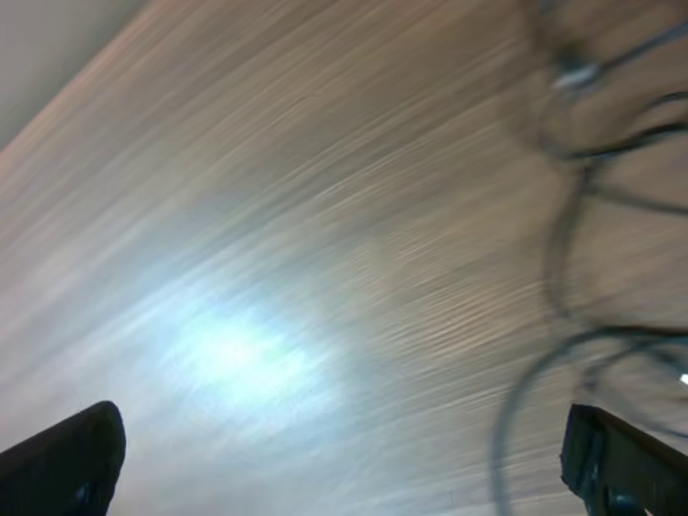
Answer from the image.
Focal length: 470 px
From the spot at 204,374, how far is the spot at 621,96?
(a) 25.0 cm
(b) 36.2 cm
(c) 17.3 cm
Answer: (b)
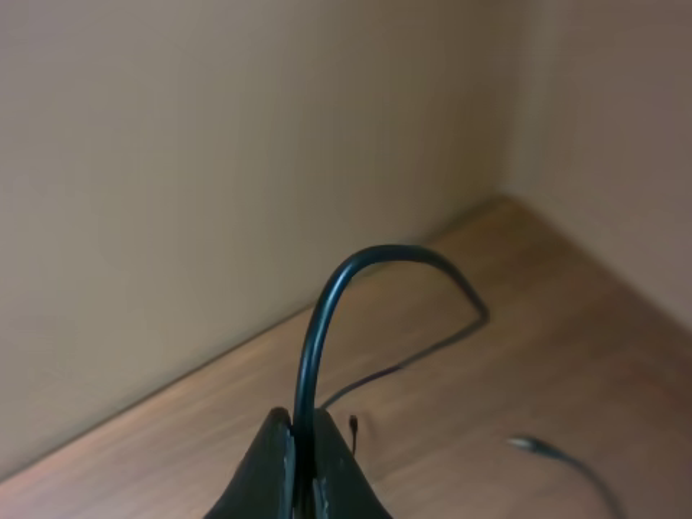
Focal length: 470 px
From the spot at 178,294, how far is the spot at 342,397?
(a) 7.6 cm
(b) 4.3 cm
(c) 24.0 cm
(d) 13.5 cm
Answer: (c)
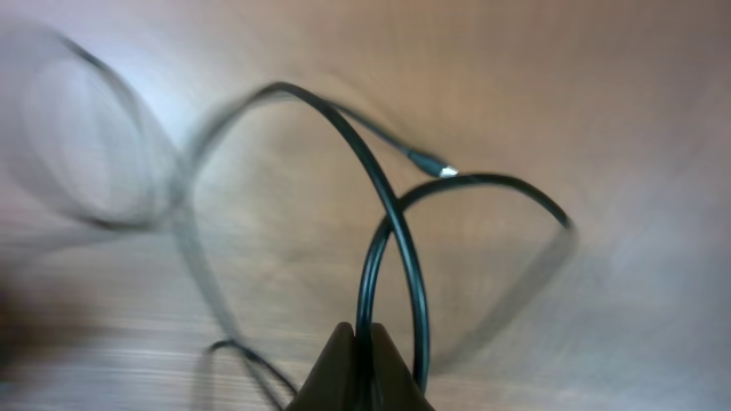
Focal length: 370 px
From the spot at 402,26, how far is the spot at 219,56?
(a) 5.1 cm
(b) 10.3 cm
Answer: (b)
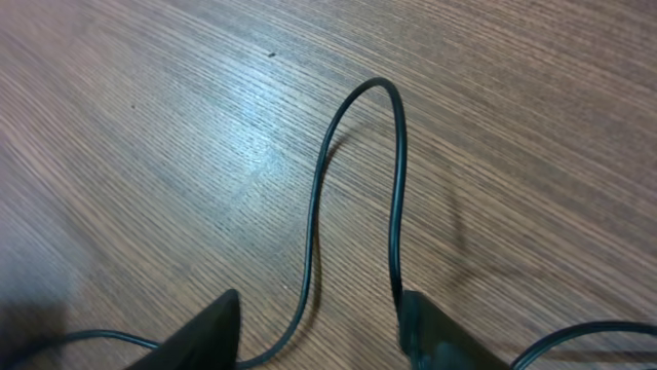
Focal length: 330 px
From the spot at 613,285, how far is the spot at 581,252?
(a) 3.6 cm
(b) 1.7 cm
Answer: (b)
